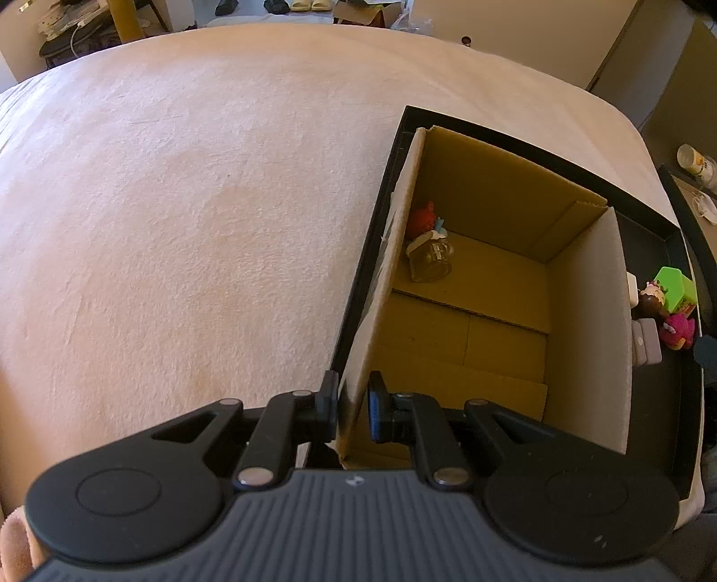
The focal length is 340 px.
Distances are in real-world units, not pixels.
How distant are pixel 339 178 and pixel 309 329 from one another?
0.435 ft

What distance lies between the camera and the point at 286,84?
1.059 ft

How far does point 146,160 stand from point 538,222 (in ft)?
1.178

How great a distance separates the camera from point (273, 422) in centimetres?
8.2

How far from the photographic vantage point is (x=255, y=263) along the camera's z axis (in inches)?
9.17

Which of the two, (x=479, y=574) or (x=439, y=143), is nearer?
(x=479, y=574)

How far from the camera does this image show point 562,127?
33.6 cm

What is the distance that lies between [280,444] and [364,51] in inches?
18.55

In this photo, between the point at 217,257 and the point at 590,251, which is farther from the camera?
the point at 217,257

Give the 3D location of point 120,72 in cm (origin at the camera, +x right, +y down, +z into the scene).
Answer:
(-37.6, -37.0, 34.4)

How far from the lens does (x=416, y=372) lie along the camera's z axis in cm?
20.5

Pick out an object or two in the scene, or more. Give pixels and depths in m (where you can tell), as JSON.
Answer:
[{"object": "black tray", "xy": [650, 224]}, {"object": "small glass jar", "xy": [430, 260]}, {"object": "red toy", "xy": [424, 217], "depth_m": 0.223}, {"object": "open cardboard box", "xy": [493, 287], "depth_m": 0.231}]

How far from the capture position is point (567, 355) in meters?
0.191

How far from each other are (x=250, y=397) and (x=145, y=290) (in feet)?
0.385

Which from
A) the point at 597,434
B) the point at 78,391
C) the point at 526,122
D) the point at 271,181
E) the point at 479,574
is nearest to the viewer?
the point at 479,574

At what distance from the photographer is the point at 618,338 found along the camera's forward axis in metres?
0.145

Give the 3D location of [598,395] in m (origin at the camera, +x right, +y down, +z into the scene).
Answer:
(0.140, 0.054, 0.148)

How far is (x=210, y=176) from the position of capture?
264mm
